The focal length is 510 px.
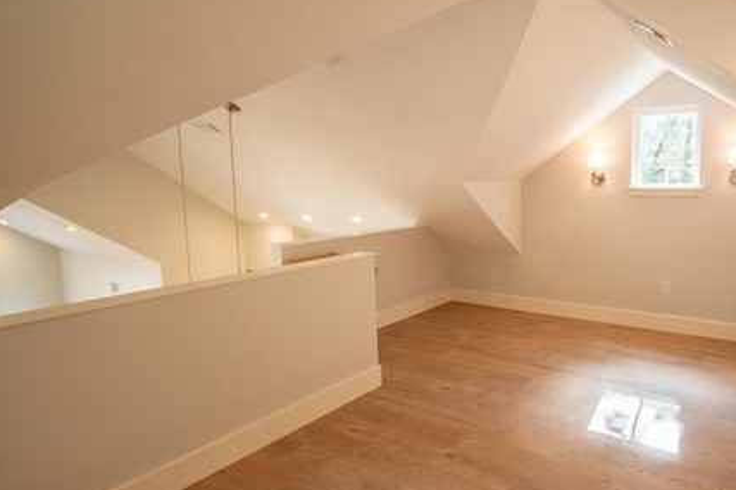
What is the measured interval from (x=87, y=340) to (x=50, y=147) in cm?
80

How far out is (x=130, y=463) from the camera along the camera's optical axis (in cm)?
247

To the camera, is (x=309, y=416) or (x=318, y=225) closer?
(x=309, y=416)

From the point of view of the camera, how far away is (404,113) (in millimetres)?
3998

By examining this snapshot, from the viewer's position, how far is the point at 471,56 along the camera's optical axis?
3.29 meters

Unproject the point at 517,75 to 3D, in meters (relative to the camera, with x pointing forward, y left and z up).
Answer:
(3.39, -1.01, 1.12)

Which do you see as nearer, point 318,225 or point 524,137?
point 524,137

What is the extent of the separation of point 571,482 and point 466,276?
411 cm

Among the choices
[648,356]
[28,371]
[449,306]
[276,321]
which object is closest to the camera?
[28,371]

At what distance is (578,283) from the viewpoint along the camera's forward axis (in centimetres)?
545

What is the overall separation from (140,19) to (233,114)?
126 inches

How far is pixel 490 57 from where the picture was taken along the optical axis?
3242 mm

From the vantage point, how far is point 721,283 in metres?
4.46

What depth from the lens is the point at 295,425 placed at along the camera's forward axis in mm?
3219

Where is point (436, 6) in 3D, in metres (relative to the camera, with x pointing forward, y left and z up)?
(2.48, -0.34, 1.12)

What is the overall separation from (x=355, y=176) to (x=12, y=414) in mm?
3676

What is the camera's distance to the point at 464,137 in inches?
159

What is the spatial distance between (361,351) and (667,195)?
342cm

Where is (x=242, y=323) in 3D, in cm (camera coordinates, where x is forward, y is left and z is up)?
(291, 68, -44)

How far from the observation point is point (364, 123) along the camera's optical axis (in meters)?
4.29

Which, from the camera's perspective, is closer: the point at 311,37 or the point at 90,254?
the point at 311,37

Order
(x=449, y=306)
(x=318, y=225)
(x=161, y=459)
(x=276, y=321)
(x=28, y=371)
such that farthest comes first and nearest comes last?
1. (x=318, y=225)
2. (x=449, y=306)
3. (x=276, y=321)
4. (x=161, y=459)
5. (x=28, y=371)

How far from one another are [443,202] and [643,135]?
2124mm
